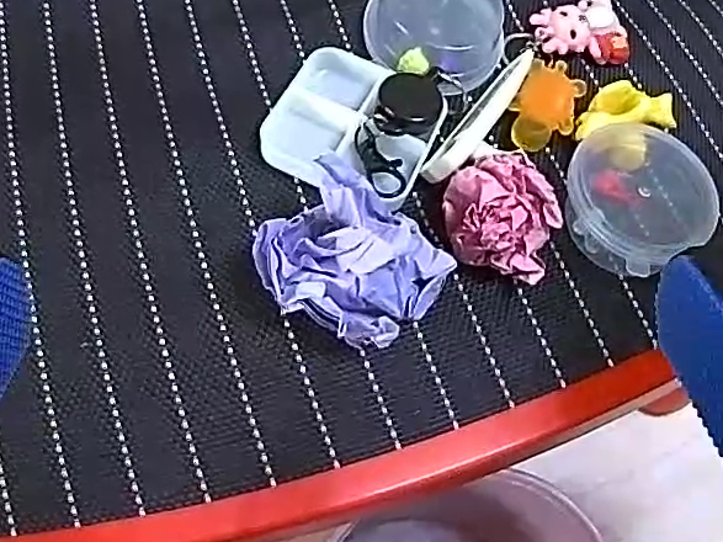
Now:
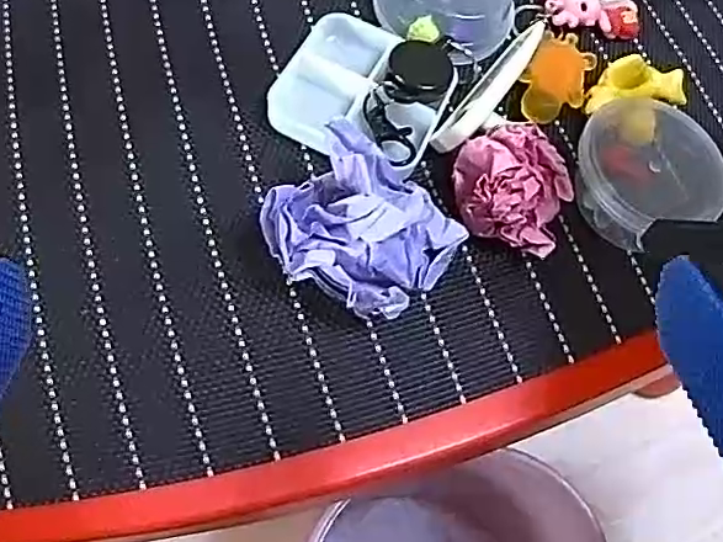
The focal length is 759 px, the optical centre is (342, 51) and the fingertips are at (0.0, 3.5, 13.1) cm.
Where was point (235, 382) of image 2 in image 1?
[231, 411]
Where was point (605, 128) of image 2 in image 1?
[594, 154]
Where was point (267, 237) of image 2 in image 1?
[260, 269]
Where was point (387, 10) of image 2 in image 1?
[377, 43]
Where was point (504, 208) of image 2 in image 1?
[493, 237]
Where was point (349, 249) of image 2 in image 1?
[339, 280]
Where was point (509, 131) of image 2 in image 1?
[497, 160]
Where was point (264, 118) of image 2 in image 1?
[256, 153]
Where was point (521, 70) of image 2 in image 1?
[511, 99]
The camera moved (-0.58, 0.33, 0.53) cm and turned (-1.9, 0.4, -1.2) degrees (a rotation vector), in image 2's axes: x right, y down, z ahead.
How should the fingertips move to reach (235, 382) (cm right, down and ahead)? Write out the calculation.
In image 1: (231, 411)
Lens distortion: too large to triangulate
Estimated depth: about 21.0 cm
Right of the camera: about -3.2 cm
Down from the camera: about 9.9 cm
From the fingertips = (right, down, depth) - fingertips = (-3.2, 9.9, 21.0) - (0.0, 3.5, 13.1) = (-3.2, 6.4, 7.9) cm
Would the fingertips close on that exact spot? no
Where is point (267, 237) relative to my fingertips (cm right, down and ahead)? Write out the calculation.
In image 1: (260, 269)
Lens distortion: too large to triangulate
Estimated depth: about 21.9 cm
Right of the camera = (x - centre x) * depth / focal length = (267 - 342) * 21.9 / 759 = -2.2 cm
Down from the camera = (y - centre y) * depth / focal length = (237 - 51) * 21.9 / 759 = 5.4 cm
From the fingertips = (right, down, depth) - fingertips = (-2.2, 5.4, 21.9) - (0.0, 3.5, 13.1) = (-2.2, 1.9, 8.8) cm
Would the fingertips close on that exact spot? no
